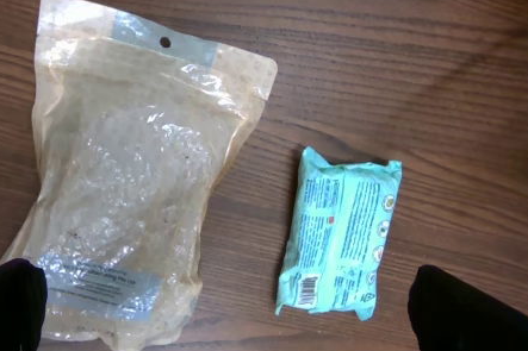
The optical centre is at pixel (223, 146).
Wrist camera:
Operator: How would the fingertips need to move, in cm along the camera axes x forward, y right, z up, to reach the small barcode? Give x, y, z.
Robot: (19.3, 6.5, -7.5)
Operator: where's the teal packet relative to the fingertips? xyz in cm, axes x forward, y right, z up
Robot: (18.0, 9.0, 0.1)
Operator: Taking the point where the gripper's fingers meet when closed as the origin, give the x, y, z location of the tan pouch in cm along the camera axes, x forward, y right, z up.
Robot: (15.5, -4.3, 6.8)
